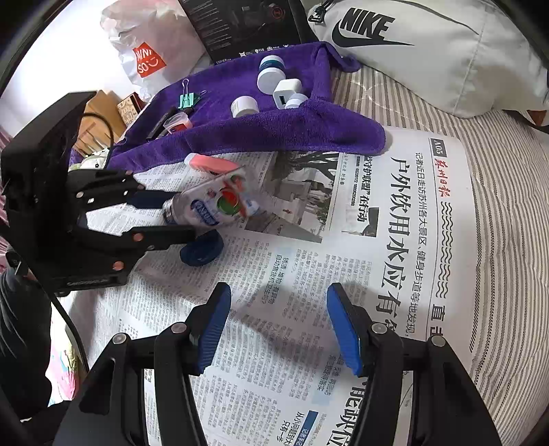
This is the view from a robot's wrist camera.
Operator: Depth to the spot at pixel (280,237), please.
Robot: 5.9 in
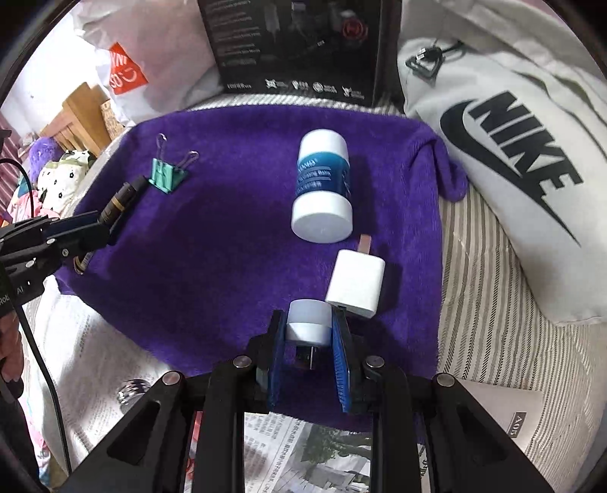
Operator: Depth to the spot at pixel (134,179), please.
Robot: 7.9 in
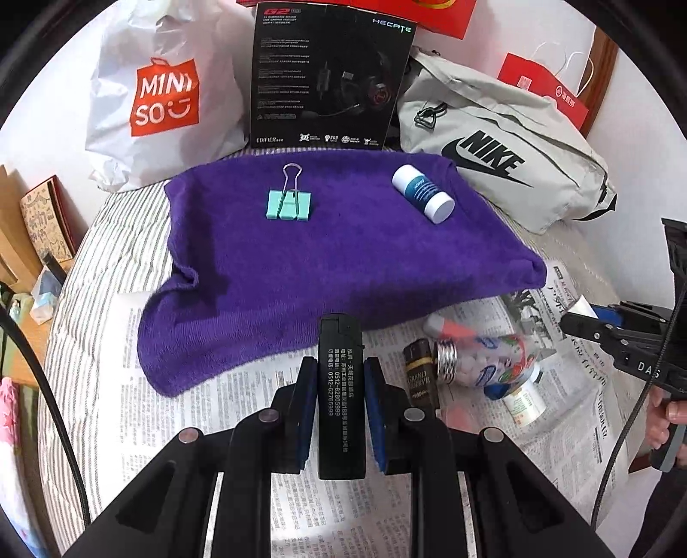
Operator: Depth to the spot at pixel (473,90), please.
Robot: 10.0 in
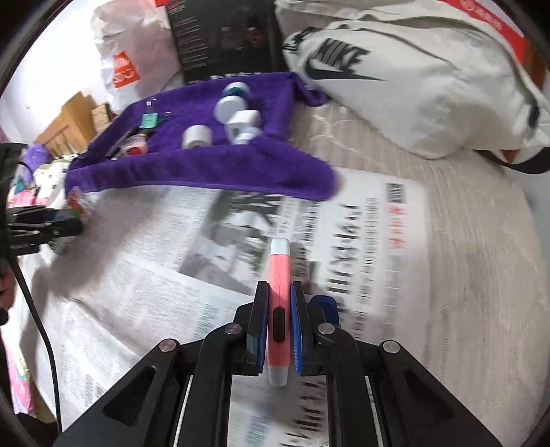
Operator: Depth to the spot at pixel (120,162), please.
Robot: 6.7 in
